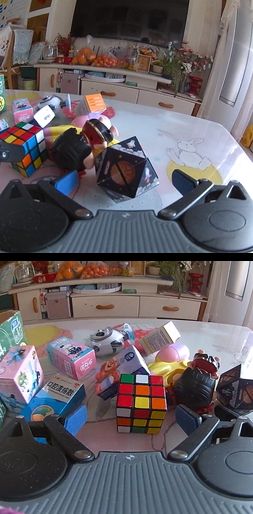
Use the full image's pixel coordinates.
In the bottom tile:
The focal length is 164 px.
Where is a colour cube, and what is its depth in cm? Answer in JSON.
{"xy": [141, 402], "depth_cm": 17.0}
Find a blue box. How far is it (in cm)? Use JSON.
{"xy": [57, 396], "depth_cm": 20.5}
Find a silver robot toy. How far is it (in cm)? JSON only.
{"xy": [106, 340], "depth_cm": 29.8}
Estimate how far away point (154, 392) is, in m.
0.181
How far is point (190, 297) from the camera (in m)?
1.204
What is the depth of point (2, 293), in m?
0.978
